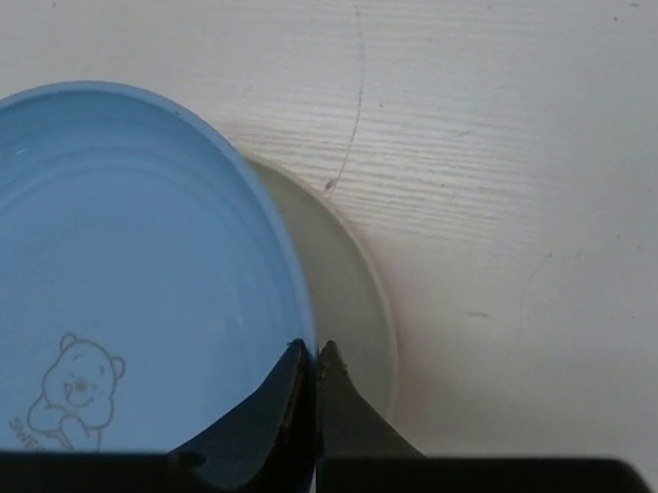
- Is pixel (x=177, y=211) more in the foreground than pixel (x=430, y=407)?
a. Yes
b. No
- a.
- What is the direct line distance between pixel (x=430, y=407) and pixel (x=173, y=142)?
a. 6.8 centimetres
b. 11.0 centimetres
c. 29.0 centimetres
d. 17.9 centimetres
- d.
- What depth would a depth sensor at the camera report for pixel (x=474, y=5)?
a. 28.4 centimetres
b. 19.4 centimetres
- a.
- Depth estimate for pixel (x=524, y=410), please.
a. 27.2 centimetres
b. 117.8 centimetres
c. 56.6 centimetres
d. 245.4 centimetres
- a.
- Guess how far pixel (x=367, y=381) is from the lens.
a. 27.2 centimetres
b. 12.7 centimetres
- a.
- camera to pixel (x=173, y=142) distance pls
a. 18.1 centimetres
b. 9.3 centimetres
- a.
